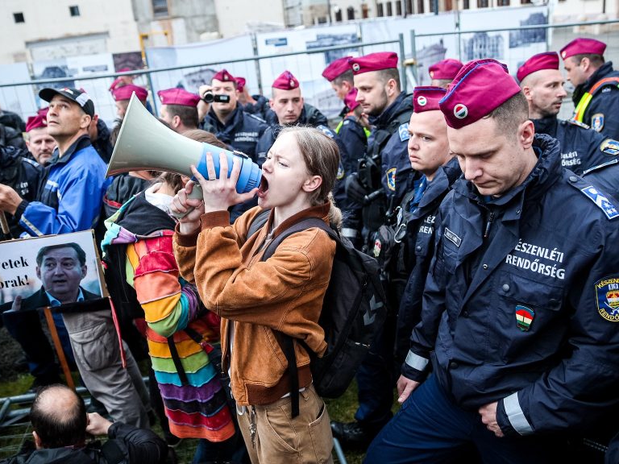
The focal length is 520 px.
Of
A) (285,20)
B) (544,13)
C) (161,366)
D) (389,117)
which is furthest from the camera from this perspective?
(285,20)

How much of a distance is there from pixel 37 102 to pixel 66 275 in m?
8.77

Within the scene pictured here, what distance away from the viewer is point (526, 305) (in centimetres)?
193

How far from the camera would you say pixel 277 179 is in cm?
206

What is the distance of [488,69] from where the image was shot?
6.54 ft

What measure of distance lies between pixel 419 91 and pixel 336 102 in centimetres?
1009

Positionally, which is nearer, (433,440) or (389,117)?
(433,440)

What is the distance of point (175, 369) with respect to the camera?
277 centimetres

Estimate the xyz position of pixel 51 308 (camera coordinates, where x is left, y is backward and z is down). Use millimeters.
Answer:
(1587, -3184, 469)

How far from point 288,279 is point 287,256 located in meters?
0.09

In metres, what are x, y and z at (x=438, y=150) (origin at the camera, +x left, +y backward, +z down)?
(-0.70, -2.88, -0.45)

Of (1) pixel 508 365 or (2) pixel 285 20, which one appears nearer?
(1) pixel 508 365

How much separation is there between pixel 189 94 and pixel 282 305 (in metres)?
3.54

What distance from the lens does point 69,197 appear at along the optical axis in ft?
11.3

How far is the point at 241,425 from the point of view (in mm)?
2438

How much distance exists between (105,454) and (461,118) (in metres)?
2.20

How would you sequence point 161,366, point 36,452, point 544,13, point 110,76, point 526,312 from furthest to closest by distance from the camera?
1. point 544,13
2. point 110,76
3. point 161,366
4. point 36,452
5. point 526,312

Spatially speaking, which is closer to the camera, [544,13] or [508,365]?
[508,365]

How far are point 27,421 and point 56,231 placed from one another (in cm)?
182

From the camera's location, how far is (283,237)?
205 cm

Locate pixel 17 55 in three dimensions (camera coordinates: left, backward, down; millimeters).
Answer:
(22708, -40105, -13747)

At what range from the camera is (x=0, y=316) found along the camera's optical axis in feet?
16.9

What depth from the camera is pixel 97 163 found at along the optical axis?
3588mm
